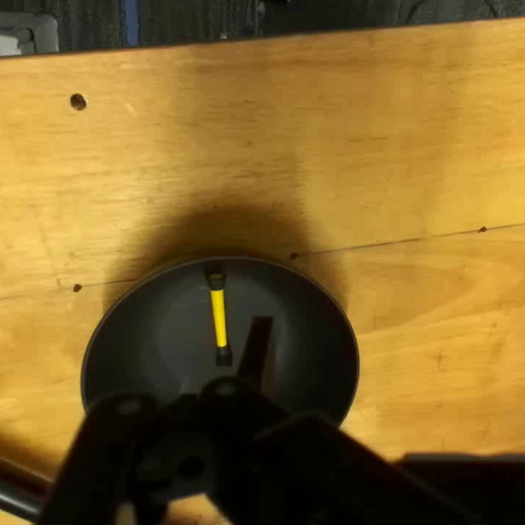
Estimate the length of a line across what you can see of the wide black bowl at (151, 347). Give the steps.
Real size ≈ 15.4 cm
Edges: (97, 327), (356, 345)
Size in pixels = sqrt((356 - 97)^2 + (345 - 327)^2) = 260 px
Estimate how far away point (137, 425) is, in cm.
9.7
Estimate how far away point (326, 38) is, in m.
0.321
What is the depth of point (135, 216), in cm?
34.3
